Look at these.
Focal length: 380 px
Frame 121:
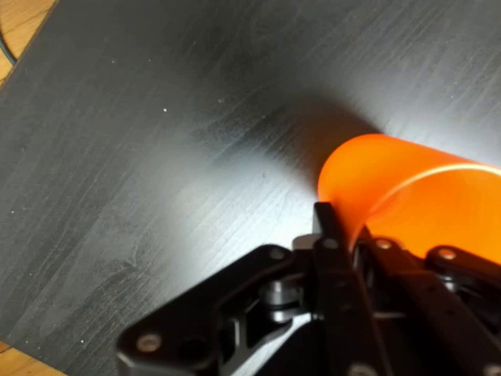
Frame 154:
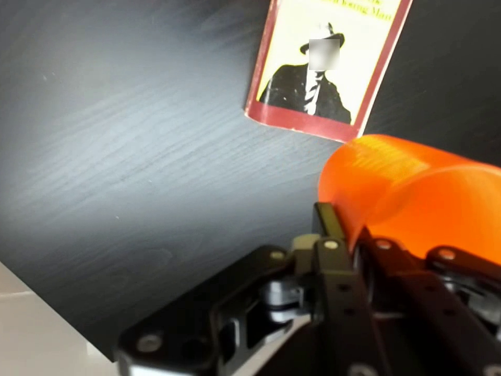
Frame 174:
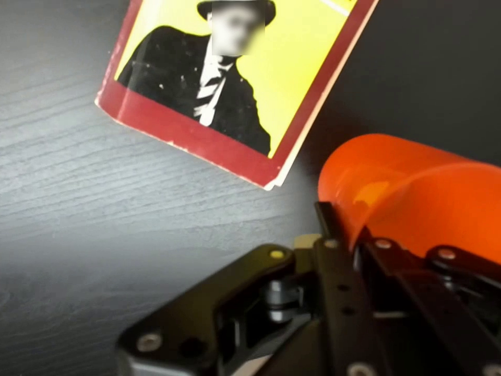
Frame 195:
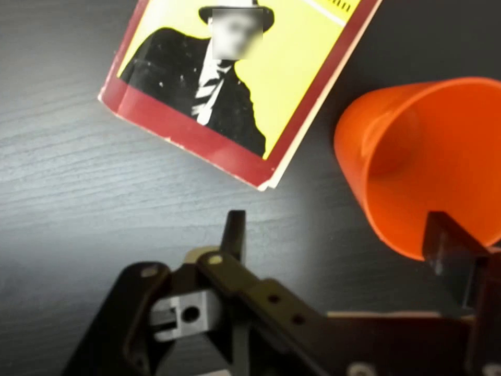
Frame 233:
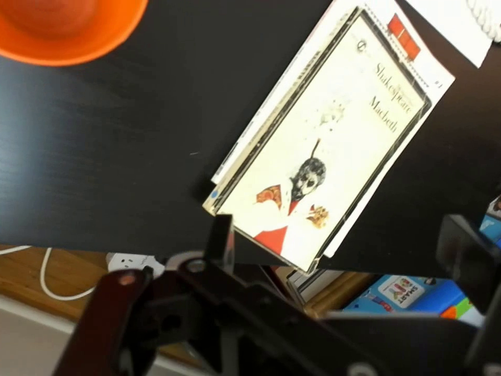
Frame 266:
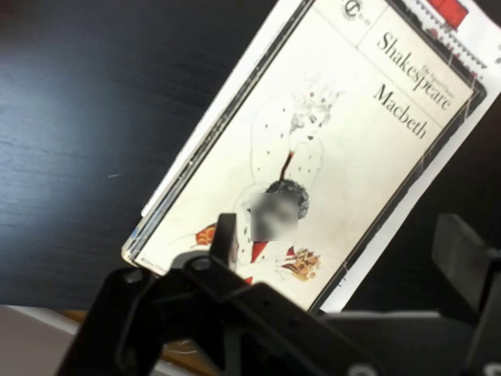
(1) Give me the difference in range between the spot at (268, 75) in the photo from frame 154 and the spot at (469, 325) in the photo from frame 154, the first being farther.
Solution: 0.222 meters.
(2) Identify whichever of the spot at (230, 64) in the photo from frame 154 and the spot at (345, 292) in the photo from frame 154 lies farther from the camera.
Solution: The spot at (230, 64) in the photo from frame 154.
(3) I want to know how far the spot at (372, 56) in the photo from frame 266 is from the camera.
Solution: 0.201 meters.
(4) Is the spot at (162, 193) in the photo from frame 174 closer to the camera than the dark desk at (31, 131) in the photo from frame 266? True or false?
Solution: False.
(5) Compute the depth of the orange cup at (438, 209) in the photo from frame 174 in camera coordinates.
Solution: 0.183 meters.
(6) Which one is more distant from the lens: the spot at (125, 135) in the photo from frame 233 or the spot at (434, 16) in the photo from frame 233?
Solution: The spot at (434, 16) in the photo from frame 233.
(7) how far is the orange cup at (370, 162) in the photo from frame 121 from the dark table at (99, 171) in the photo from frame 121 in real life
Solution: 0.144 meters.
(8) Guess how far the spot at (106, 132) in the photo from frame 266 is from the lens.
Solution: 0.193 meters.
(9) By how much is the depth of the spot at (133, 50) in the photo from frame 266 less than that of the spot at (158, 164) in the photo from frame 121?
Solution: 0.028 meters.
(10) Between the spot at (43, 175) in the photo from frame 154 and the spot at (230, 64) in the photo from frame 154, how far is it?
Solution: 0.190 meters.
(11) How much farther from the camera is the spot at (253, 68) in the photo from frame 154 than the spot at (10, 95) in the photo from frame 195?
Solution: 0.105 meters.
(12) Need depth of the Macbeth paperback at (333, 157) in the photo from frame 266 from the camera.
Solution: 0.209 meters.
